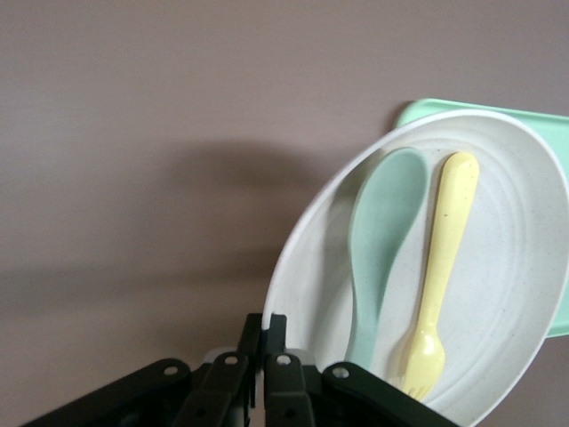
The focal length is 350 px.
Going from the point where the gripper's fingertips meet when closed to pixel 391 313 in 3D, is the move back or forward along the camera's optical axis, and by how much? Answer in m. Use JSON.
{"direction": "forward", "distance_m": 0.025}

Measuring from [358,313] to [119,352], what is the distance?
21.3 cm

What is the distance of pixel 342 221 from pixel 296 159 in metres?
0.149

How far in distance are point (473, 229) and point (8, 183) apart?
304 millimetres

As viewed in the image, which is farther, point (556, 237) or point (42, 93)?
point (42, 93)

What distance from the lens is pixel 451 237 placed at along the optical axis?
0.184 m

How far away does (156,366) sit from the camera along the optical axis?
113mm

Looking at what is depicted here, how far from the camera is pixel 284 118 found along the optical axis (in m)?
0.289

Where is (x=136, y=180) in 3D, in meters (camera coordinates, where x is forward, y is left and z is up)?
(0.261, 0.115, 0.028)

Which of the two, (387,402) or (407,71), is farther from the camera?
(407,71)

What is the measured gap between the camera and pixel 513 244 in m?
0.209

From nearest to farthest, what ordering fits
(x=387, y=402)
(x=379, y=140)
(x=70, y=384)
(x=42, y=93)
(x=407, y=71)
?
(x=387, y=402)
(x=379, y=140)
(x=42, y=93)
(x=70, y=384)
(x=407, y=71)

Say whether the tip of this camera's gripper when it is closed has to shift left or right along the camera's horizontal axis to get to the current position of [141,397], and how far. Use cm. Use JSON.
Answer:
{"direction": "left", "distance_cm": 3.1}

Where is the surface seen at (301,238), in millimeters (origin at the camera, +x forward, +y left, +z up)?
(151, -6, -9)

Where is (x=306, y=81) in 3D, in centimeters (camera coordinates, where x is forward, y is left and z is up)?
(29.0, -1.6, 11.5)

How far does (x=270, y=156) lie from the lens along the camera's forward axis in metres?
0.291

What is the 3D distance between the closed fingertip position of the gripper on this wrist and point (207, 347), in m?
0.158

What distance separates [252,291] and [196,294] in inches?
1.87

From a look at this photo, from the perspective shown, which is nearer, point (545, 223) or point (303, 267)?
point (303, 267)

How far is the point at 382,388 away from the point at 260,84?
9.53 inches

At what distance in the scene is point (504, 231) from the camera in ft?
0.674

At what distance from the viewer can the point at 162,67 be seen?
0.254 m

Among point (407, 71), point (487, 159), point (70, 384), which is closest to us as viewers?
point (487, 159)

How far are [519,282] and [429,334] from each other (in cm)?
7.2

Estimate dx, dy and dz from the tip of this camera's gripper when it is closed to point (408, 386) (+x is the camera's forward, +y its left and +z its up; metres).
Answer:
(0.035, -0.081, -0.036)

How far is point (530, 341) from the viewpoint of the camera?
21.8 cm

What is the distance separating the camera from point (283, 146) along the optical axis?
293mm
